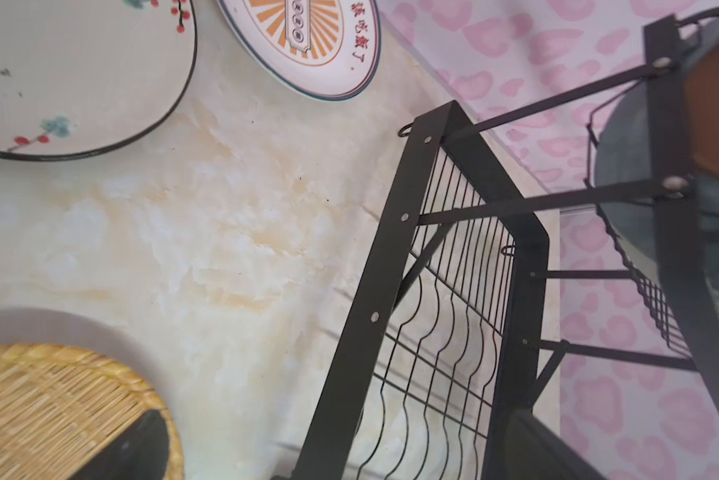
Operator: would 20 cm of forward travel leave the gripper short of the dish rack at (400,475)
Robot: No.
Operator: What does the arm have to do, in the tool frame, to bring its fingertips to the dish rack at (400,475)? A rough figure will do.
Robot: Right: 7 cm, down: 29 cm and forward: 16 cm.
